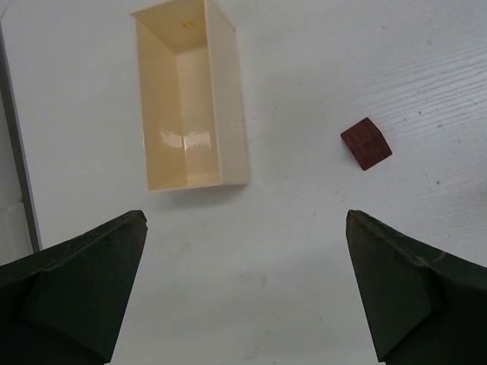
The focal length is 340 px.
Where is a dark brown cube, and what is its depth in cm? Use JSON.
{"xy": [364, 140], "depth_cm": 29.3}
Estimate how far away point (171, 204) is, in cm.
37.2
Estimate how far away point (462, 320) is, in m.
0.065
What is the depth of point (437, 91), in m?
0.290
